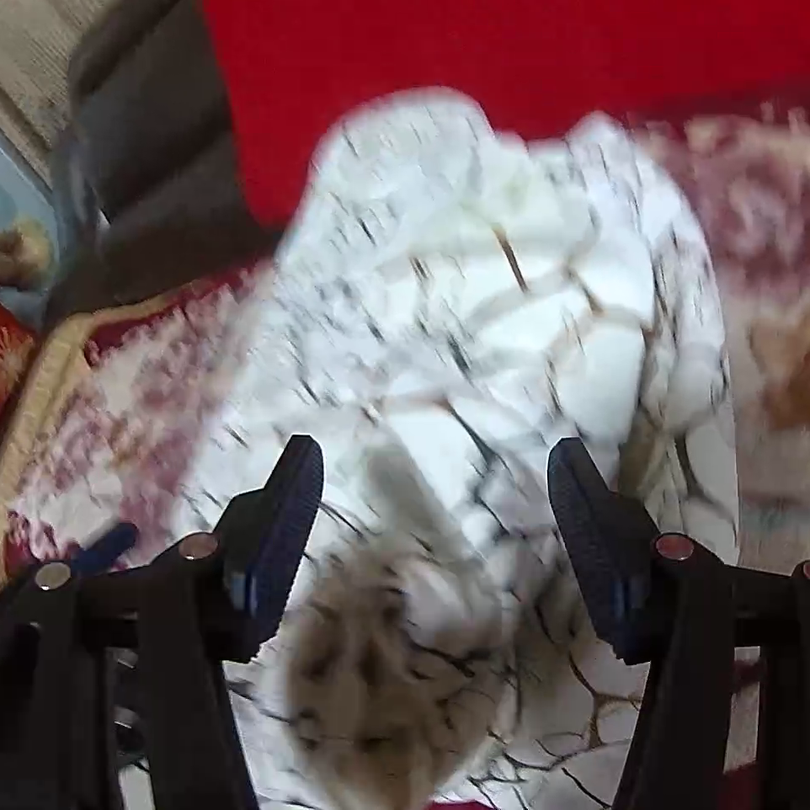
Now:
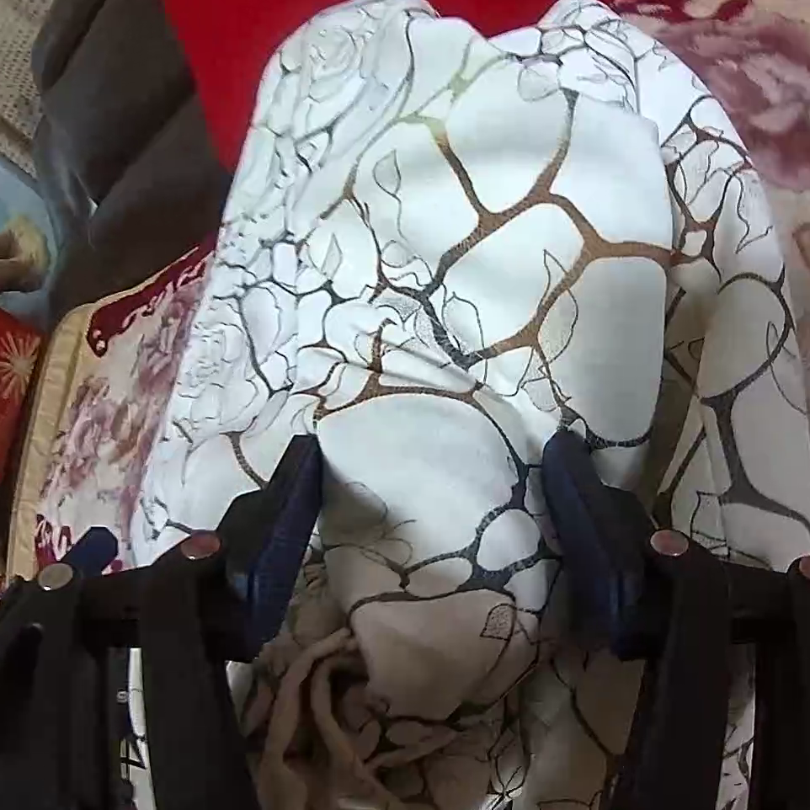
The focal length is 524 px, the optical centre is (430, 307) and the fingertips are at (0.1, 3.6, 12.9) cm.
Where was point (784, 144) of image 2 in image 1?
[751, 263]
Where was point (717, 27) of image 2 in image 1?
[712, 159]
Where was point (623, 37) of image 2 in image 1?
[634, 165]
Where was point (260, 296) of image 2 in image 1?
[313, 331]
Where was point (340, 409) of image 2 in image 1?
[378, 422]
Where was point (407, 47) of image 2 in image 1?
[467, 152]
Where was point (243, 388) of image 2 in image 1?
[294, 402]
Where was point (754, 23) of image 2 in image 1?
[743, 155]
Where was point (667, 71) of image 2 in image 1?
[665, 199]
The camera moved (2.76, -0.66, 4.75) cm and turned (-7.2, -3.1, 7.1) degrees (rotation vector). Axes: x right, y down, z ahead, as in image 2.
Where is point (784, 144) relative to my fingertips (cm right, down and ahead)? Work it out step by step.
In image 1: (751, 263)
Lens distortion: too large to triangulate
Estimated depth ≈ 15.8 cm
Right of the camera ≈ 13.4 cm
Down from the camera ≈ -6.2 cm
From the fingertips = (right, down, depth) − fingertips = (13.4, -6.2, 15.8) − (0.1, 3.6, 12.9) = (13.3, -9.8, 2.9) cm
Between the fingers? no
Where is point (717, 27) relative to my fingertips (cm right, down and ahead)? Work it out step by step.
In image 1: (712, 159)
Lens distortion: too large to triangulate
Estimated depth ≈ 21.7 cm
Right of the camera ≈ 15.3 cm
Down from the camera ≈ -14.9 cm
From the fingertips = (right, down, depth) − fingertips = (15.3, -14.9, 21.7) − (0.1, 3.6, 12.9) = (15.2, -18.5, 8.8) cm
Between the fingers? no
